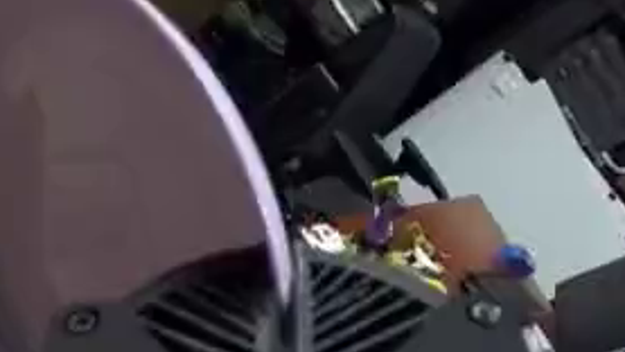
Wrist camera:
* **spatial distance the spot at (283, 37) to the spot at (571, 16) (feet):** 4.1
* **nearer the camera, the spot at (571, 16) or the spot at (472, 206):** spot at (472, 206)
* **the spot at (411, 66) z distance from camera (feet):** 7.2
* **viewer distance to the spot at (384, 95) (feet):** 7.2
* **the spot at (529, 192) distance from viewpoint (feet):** 10.1
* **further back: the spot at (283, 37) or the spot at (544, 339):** spot at (283, 37)
